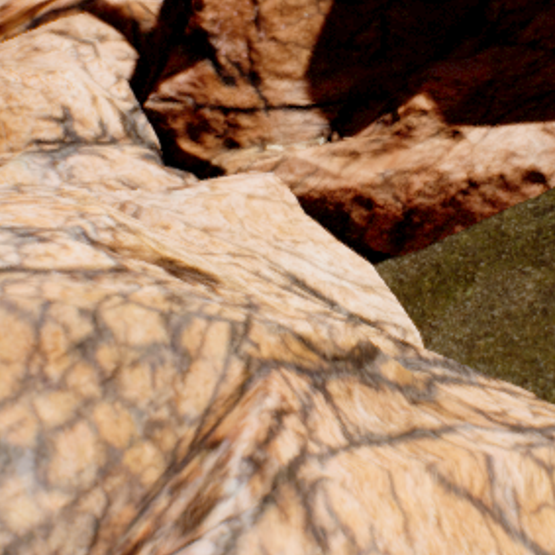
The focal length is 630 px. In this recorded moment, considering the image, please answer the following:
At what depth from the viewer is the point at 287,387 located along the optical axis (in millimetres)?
5086

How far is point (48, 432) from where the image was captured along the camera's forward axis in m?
4.55

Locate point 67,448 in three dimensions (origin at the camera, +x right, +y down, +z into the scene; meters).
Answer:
(-1.28, 1.01, 4.58)

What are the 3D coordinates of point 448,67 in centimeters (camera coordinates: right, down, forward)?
(333, -412, 1144)

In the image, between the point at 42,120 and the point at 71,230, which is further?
the point at 42,120

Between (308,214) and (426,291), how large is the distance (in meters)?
2.62

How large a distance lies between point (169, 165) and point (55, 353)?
9549mm

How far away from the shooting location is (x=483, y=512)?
5.22 m

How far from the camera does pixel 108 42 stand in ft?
50.4

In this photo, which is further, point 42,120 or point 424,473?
point 42,120

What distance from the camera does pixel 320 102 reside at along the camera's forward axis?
13150 millimetres

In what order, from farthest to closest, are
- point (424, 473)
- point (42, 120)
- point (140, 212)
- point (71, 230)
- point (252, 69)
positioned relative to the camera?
point (252, 69)
point (42, 120)
point (140, 212)
point (71, 230)
point (424, 473)

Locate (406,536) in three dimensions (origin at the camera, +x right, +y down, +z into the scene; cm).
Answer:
(91, 168, 459)

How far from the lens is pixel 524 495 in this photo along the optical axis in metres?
5.69

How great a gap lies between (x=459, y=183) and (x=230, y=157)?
493cm

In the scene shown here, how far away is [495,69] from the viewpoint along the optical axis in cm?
1105

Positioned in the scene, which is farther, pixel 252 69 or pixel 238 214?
pixel 252 69

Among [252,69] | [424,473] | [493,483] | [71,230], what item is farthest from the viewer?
[252,69]

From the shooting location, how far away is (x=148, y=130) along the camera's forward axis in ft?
43.6

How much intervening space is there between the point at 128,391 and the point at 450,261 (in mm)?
6516

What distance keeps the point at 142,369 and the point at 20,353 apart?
0.79m

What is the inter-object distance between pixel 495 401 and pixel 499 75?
664 centimetres

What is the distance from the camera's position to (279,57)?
13224mm
